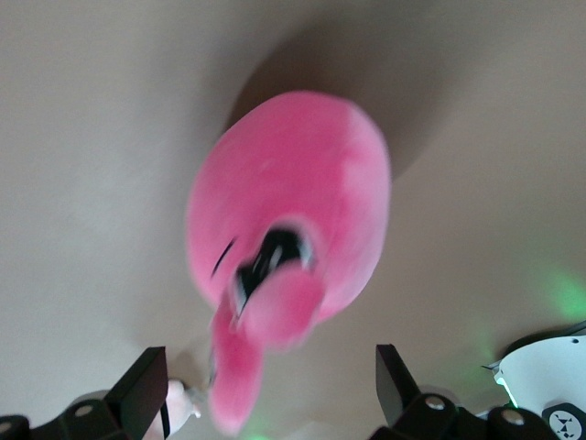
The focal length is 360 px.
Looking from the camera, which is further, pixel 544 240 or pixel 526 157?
pixel 544 240

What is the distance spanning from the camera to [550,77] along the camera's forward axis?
0.269m

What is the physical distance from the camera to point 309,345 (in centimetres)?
54.8

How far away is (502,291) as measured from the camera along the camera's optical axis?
462 mm

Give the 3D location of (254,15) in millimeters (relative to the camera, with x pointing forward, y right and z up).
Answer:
(236, -28, 138)

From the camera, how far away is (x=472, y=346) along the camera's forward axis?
1.849 ft

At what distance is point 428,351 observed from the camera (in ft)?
1.871

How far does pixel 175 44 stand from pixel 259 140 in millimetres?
101

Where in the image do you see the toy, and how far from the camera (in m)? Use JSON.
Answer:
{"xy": [293, 220], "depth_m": 0.185}

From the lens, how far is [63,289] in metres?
0.439

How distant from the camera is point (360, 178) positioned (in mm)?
210

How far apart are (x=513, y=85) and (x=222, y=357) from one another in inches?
11.29

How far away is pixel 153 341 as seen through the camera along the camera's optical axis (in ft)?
1.742

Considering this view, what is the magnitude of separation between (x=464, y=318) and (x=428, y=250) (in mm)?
172

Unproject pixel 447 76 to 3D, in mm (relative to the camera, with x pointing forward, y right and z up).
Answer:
(267, 115, 110)

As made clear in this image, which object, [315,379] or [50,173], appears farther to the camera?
[315,379]

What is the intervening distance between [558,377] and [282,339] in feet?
1.792

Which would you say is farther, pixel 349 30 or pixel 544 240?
pixel 544 240
